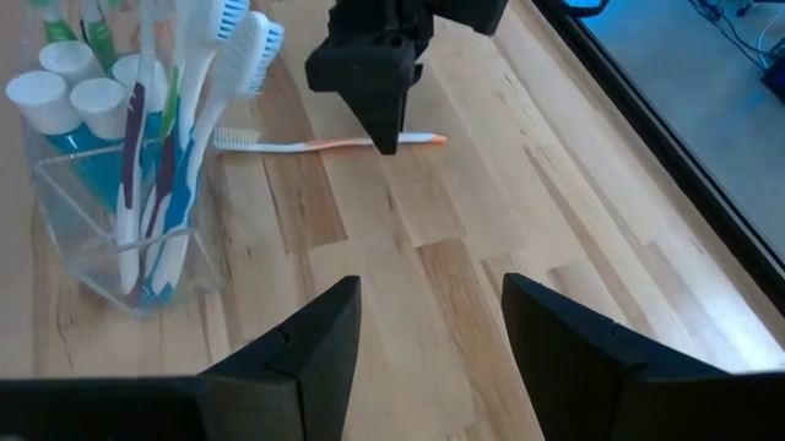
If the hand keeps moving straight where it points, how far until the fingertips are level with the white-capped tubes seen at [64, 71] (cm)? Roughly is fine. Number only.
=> 10
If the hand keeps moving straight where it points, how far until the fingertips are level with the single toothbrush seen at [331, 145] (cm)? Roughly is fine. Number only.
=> 22
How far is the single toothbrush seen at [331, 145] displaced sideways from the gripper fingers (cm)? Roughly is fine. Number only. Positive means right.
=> -7
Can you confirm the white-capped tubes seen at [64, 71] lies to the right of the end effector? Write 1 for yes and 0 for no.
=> 0
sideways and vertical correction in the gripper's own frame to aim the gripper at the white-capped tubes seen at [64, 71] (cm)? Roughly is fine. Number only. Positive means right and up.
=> -17, 6
